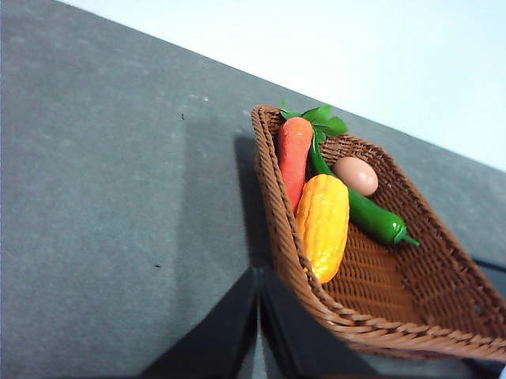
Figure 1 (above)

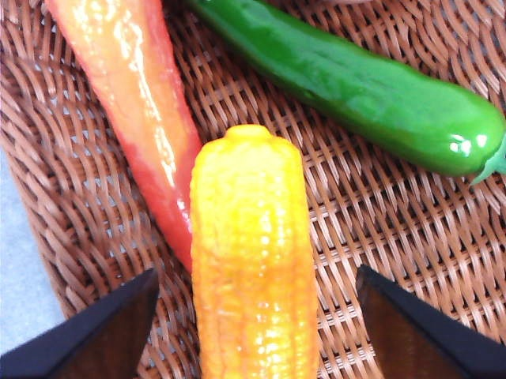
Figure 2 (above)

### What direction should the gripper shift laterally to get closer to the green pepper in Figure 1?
Right

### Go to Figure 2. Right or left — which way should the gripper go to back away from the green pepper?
Left

